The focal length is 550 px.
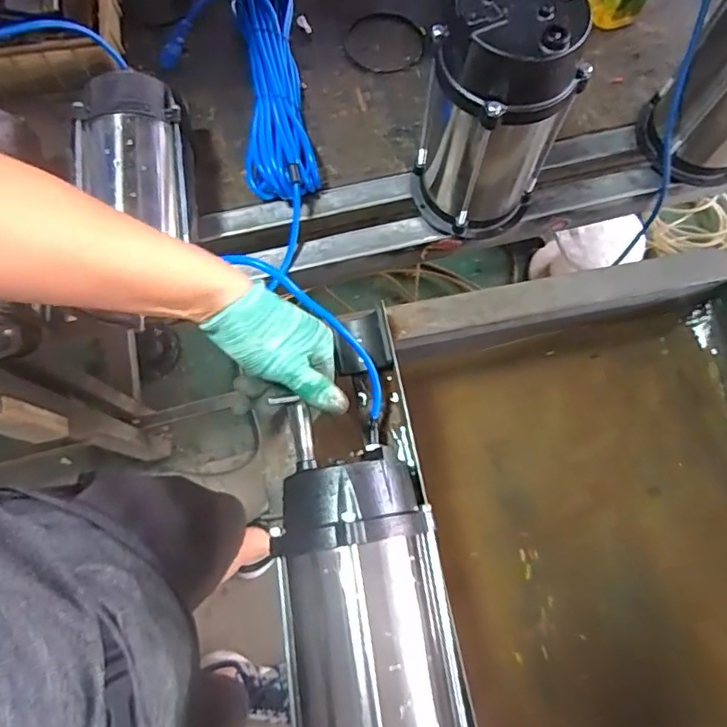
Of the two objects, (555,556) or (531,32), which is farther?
(555,556)

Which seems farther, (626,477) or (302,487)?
(626,477)

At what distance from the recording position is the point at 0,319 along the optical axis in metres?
0.526

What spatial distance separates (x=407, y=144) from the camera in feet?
2.227

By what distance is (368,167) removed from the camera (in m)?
0.670

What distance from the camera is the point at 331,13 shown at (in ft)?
2.463

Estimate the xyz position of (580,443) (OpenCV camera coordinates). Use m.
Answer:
(0.295, 0.108, 0.744)

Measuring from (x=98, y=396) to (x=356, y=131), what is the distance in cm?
67.6

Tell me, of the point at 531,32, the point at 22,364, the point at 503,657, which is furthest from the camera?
the point at 22,364

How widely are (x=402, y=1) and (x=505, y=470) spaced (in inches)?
26.02

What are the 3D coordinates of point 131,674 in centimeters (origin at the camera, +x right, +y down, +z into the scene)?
(-15.2, 20.4, 38.5)

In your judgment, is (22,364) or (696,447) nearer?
(696,447)

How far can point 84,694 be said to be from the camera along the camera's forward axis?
33.3cm

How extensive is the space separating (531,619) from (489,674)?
0.271ft

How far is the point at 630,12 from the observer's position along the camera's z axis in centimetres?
69.1

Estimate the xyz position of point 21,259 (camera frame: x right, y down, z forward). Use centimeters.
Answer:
(-21.2, -6.5, 35.3)

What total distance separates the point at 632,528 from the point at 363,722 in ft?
1.550

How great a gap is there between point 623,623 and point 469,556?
0.207m

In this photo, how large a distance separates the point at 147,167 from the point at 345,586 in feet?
1.422

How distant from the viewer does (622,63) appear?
70.1cm

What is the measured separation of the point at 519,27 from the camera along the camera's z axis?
409 mm

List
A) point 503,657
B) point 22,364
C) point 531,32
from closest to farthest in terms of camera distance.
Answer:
point 531,32 < point 503,657 < point 22,364

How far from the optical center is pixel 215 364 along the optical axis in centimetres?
142.9
